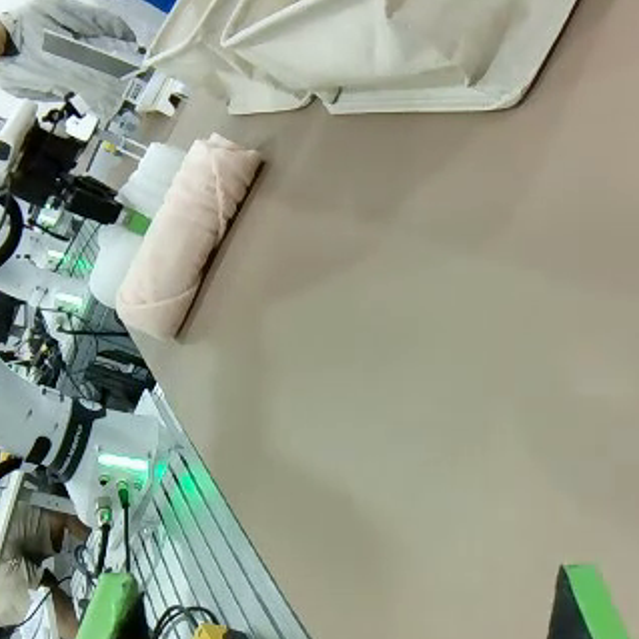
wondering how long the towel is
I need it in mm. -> About 218 millimeters, I think.
